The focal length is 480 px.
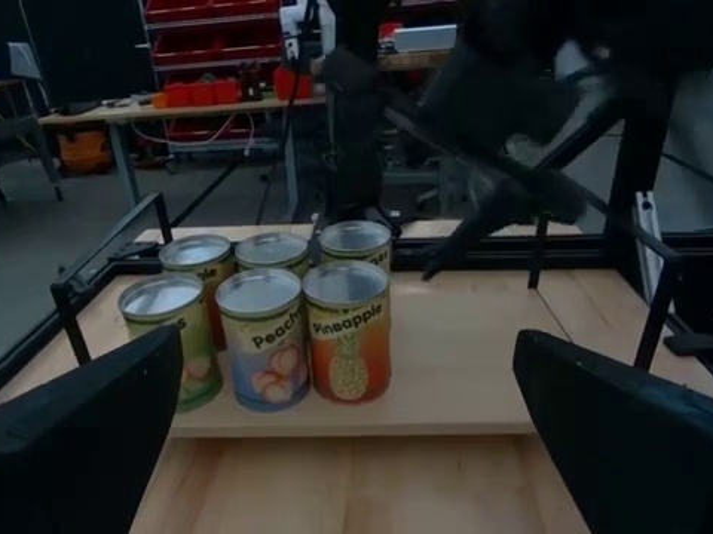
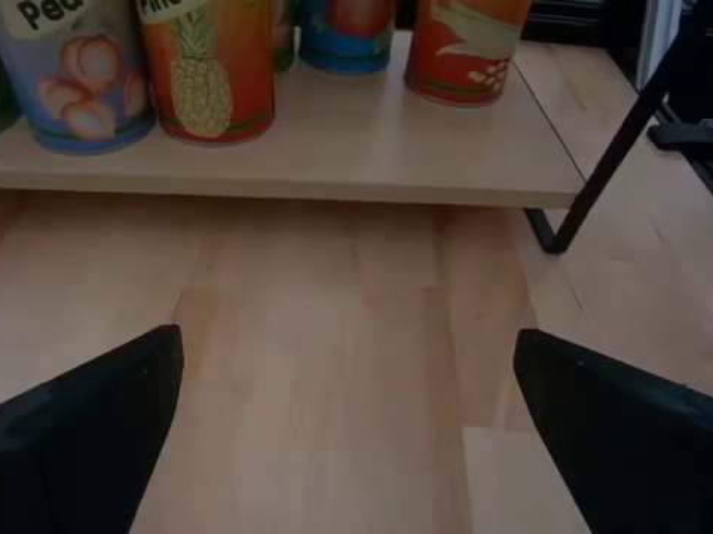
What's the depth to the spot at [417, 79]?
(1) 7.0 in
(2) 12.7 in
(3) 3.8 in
2

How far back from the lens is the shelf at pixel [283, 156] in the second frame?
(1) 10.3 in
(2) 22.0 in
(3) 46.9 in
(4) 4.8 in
1

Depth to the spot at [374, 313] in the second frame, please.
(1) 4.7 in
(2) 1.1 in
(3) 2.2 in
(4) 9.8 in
4

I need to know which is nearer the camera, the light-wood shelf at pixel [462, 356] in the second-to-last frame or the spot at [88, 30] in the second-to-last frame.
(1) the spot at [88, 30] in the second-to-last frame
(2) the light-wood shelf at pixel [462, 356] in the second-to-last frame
2

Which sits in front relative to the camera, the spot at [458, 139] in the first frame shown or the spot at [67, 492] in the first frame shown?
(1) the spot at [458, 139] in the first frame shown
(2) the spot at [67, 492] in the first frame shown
2

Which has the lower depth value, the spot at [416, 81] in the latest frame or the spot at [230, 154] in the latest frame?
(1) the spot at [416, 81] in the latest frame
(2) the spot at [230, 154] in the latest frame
2

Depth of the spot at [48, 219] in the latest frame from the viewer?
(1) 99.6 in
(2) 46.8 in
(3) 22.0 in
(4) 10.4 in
4

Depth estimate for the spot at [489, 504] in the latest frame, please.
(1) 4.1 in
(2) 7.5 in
2

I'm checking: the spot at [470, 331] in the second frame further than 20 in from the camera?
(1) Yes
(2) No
2

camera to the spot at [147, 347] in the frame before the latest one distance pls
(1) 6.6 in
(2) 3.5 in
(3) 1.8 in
2

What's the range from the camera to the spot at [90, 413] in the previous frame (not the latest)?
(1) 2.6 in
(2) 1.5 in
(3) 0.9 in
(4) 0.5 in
1

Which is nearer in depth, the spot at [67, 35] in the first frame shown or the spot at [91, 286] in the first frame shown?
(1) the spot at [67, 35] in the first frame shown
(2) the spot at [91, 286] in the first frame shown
2

